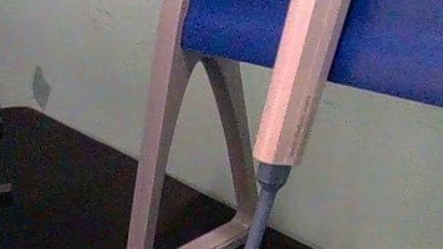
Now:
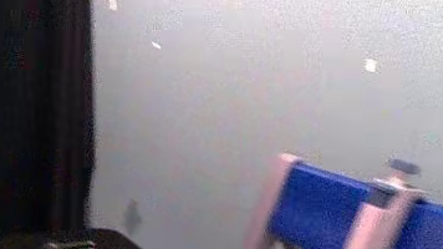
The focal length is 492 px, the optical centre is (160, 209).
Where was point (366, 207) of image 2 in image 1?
out of view
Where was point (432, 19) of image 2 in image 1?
out of view
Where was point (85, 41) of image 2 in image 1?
out of view
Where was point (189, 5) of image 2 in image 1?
out of view
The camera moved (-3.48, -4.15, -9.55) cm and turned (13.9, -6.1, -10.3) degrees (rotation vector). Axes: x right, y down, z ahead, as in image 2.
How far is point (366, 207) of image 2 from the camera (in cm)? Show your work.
Match in image 1: out of view, so can't triangulate
Estimated depth: about 33.7 cm
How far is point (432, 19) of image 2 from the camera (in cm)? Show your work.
Match in image 1: out of view, so can't triangulate
Estimated depth: about 42.6 cm
